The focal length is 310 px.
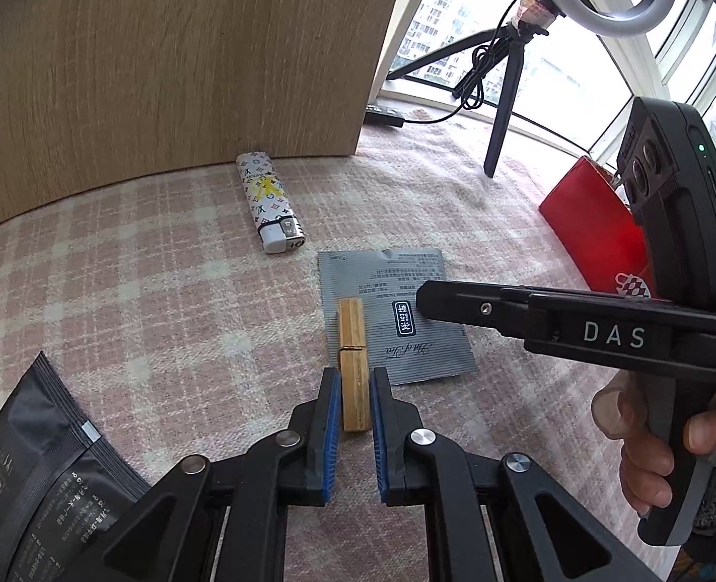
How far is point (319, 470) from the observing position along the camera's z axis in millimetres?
67

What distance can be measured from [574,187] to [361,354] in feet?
0.963

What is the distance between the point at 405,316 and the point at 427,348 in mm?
20

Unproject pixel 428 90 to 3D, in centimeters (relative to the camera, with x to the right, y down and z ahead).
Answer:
(9.9, -28.1, 36.0)

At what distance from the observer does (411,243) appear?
19.5 centimetres

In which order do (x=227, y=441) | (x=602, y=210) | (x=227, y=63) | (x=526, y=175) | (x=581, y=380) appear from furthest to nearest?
(x=526, y=175) → (x=602, y=210) → (x=581, y=380) → (x=227, y=63) → (x=227, y=441)

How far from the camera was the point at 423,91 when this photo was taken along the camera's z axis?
1.158ft

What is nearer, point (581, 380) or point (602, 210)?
point (581, 380)

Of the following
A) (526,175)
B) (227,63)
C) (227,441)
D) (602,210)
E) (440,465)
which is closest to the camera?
(440,465)

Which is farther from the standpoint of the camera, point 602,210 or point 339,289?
point 602,210

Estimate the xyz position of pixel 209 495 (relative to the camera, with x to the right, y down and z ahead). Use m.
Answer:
(-0.036, 0.050, 0.057)

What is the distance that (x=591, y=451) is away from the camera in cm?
15.3

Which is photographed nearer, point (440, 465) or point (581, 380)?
point (440, 465)

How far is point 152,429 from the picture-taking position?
0.094 meters

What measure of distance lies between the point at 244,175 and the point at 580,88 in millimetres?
772

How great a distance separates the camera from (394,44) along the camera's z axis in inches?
9.54

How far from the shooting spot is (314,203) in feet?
0.615

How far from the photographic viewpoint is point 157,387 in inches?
4.05

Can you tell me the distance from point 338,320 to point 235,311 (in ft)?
0.156

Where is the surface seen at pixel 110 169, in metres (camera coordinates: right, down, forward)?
(-0.154, -0.077, 0.136)

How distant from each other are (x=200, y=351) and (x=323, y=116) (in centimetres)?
16.9

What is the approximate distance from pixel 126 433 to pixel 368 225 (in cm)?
17.3

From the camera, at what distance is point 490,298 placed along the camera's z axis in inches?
4.64
